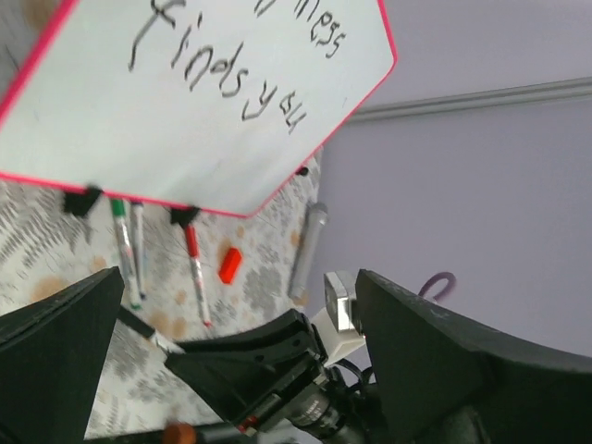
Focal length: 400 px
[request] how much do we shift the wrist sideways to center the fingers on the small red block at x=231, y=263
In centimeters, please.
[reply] 1.1 centimeters left to line up with the small red block at x=231, y=263.
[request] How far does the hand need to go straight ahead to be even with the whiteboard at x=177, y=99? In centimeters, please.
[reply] 20.5 centimeters ahead.
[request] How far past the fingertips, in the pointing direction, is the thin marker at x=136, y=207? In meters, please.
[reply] 0.201 meters or so.
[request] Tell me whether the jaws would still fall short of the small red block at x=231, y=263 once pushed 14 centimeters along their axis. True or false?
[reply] True.
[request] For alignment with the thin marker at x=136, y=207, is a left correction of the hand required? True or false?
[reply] True.
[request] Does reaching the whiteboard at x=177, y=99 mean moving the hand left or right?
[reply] Left!
